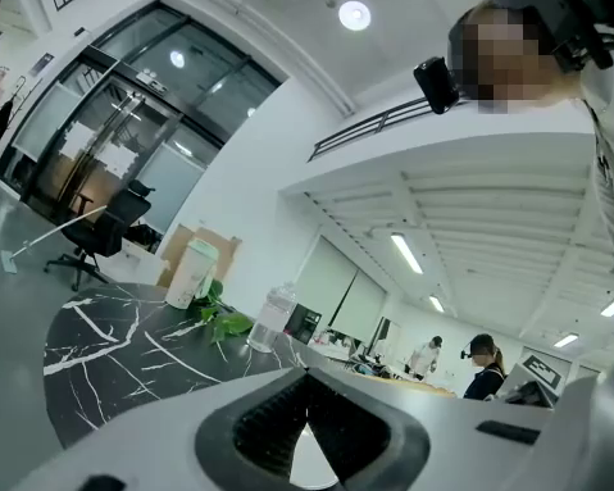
### Report the depth value at the spot at pixel (189, 404).
0.05 metres

### I'd like the distance from the camera to the spot at pixel (326, 241).
4.29 metres

### how far away is the spot at pixel (448, 246) from the spot at pixel (189, 404)
3.54 metres

### Estimate the camera's range to the spot at pixel (448, 246).
2.74 metres

